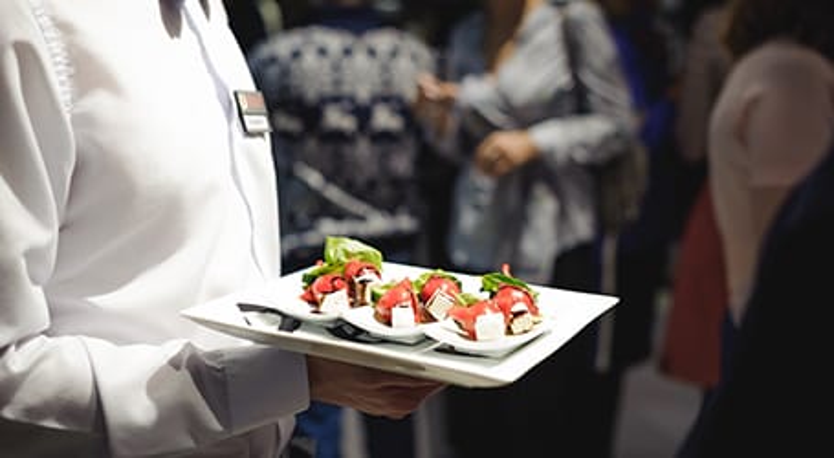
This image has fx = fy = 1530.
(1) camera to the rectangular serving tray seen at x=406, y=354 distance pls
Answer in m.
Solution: ~1.236 m
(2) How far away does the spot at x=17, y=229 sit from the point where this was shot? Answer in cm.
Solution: ~121.5 cm
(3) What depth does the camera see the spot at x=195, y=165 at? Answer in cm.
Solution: ~134.2 cm
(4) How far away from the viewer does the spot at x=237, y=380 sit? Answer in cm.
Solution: ~131.8 cm
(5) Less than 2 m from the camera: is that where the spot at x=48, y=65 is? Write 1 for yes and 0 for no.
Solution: 1
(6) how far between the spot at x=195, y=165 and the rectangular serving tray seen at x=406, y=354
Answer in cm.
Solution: ~26.5 cm
